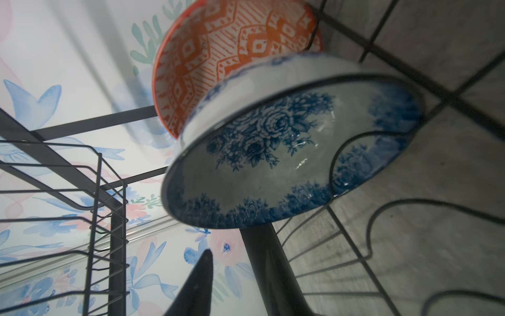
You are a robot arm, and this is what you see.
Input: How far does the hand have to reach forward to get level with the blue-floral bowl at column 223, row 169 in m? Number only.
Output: 0.050
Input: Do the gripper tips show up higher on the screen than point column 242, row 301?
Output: yes
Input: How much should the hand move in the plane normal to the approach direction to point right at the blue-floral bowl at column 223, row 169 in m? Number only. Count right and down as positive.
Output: [-0.010, -0.023]
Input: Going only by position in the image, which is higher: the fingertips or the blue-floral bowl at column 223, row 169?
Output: the blue-floral bowl at column 223, row 169
